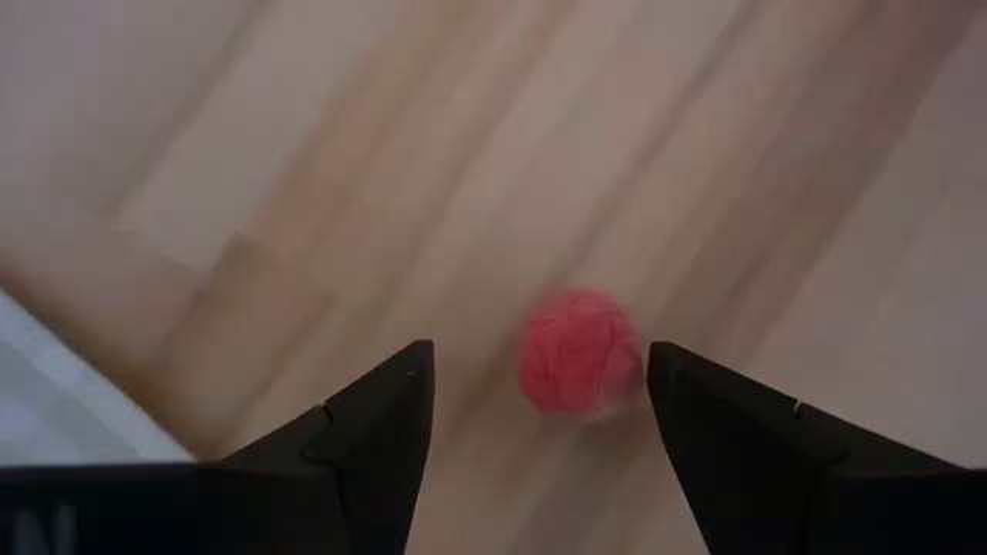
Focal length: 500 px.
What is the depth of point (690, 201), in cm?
12.5
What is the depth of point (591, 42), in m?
0.12
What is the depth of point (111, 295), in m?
0.11
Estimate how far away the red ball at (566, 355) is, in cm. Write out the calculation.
Physical size ≈ 2.7 cm
Edges: (515, 355), (640, 355)
Size in pixels = 640 - 515 = 125 px
Depth = focal length × physical size / size in pixels = 500 × 2.7 / 125 = 10.8 cm
